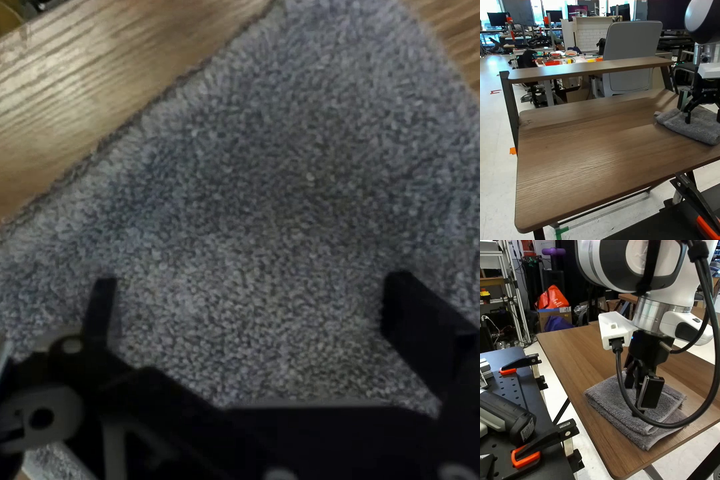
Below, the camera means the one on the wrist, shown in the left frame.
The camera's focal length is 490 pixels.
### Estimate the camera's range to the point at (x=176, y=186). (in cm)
16.2 cm

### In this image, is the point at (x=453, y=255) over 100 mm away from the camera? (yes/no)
yes

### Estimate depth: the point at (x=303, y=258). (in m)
0.170 m

